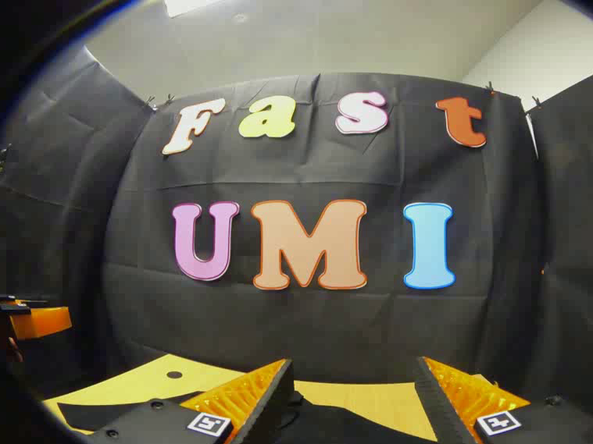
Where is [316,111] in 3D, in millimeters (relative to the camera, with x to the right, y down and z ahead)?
(53, -473, 891)

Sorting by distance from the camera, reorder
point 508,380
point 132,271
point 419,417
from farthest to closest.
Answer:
point 132,271 > point 508,380 > point 419,417

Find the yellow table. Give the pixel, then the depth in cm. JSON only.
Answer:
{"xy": [153, 384], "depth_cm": 50.6}

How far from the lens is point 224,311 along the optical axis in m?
0.766

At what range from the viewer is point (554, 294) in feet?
1.689

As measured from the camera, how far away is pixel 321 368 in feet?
2.143

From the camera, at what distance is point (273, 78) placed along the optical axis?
3.313 feet

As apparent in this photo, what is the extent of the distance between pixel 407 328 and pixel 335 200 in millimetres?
484

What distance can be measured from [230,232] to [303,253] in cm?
26.0

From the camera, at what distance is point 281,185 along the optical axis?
0.827 meters

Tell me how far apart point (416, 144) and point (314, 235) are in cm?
48.7

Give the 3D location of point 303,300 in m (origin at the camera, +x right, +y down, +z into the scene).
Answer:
(0.017, 0.258, 0.721)

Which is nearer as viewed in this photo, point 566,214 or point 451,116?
point 566,214

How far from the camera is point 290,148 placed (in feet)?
2.847

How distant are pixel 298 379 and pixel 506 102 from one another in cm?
150.7

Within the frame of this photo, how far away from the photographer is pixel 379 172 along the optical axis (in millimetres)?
774

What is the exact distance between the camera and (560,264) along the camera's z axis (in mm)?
518

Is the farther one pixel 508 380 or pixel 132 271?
pixel 132 271
